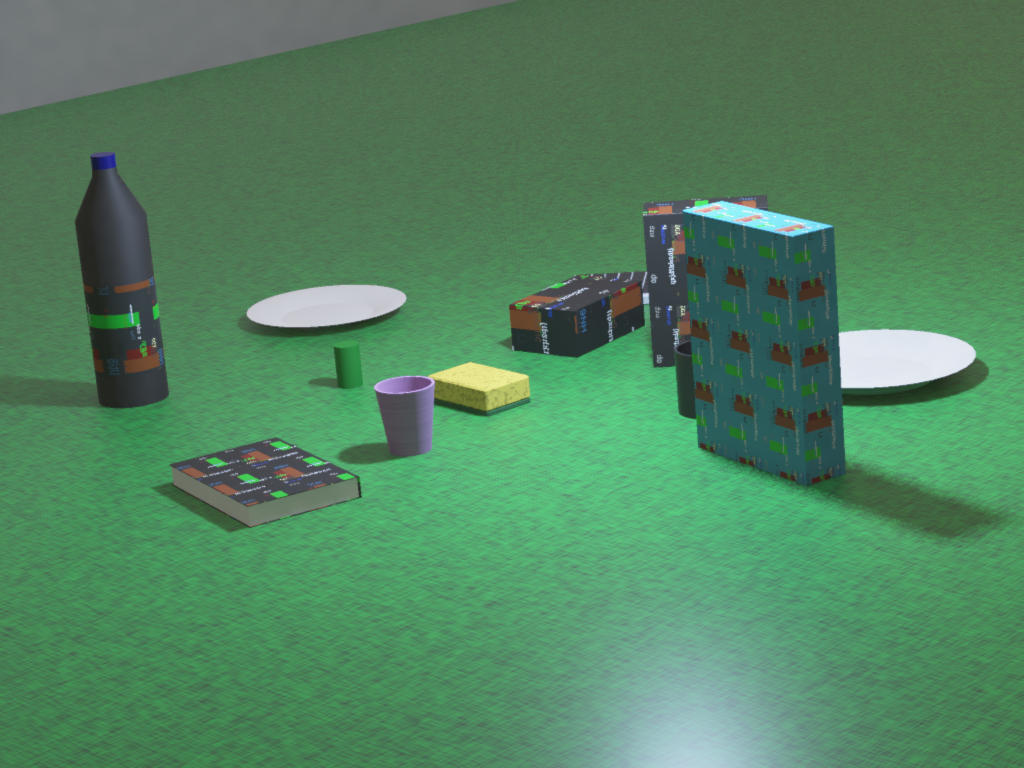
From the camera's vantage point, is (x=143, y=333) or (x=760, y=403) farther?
(x=143, y=333)

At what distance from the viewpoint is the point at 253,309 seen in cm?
352.1

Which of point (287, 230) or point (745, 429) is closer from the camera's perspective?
point (745, 429)

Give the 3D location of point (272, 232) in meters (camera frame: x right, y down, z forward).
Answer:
(-0.380, -0.241, 4.058)

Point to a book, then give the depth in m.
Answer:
(265, 482), 2.753 m

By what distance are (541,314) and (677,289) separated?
20.3 cm

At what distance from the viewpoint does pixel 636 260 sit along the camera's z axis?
12.069 ft

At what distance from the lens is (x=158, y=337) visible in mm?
3170

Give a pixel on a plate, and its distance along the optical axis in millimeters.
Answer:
(326, 307), 3549 millimeters

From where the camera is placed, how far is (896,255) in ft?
11.746

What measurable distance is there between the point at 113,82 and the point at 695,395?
3.038 m

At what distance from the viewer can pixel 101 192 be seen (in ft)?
10.192

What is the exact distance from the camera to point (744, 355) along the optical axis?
2.711 meters

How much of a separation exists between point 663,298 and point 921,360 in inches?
12.58

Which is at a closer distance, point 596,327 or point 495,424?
point 495,424

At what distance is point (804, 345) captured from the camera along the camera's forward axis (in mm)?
2630

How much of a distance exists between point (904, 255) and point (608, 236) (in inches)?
19.03

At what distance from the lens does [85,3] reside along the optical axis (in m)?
5.488

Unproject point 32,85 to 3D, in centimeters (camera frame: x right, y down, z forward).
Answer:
(-101.7, -63.3, 542.4)
